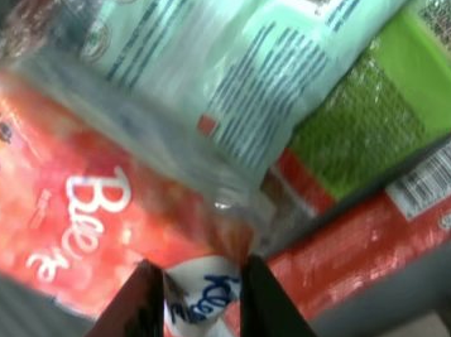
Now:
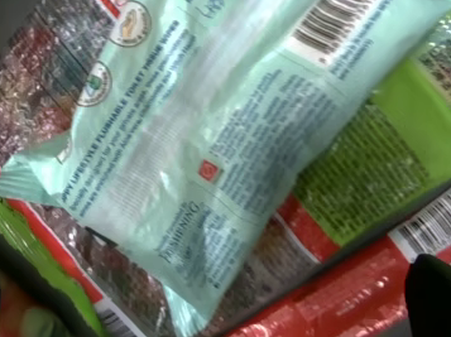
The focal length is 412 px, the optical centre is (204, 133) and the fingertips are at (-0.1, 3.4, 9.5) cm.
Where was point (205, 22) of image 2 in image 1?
out of view
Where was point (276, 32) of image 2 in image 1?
out of view
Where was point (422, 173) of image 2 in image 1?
[418, 128]
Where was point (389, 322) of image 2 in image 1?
[384, 273]
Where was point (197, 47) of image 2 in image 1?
[192, 2]
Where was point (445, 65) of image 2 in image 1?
[444, 19]
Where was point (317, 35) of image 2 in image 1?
out of view
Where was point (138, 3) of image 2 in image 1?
out of view
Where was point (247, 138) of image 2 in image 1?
[243, 92]
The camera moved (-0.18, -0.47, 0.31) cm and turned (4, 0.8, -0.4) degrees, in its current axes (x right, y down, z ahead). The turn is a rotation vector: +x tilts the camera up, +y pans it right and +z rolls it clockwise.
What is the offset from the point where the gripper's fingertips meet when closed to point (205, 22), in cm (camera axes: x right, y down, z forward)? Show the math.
Match in image 1: out of view, so can't triangulate
Estimated depth ~ 11.0 cm
Right of the camera = (x - centre x) * depth / focal length = (205 - 204) * 11.0 / 412 = 0.0 cm
Down from the camera = (y - centre y) * depth / focal length = (22 - 133) * 11.0 / 412 = -3.0 cm
Offset = (right, down, depth) - fingertips = (0.0, -3.0, 11.0) - (-0.1, 3.4, 9.5) = (0.1, -6.4, 1.5) cm
Between the fingers? no
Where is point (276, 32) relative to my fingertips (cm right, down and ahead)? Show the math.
Match in image 1: out of view, so can't triangulate
Estimated depth ~ 10.8 cm
Right of the camera = (x - centre x) * depth / focal length = (276 - 204) * 10.8 / 412 = 1.9 cm
Down from the camera = (y - centre y) * depth / focal length = (32 - 133) * 10.8 / 412 = -2.6 cm
Offset = (right, down, depth) - fingertips = (1.9, -2.6, 10.8) - (-0.1, 3.4, 9.5) = (2.0, -6.0, 1.3) cm
Between the fingers? no
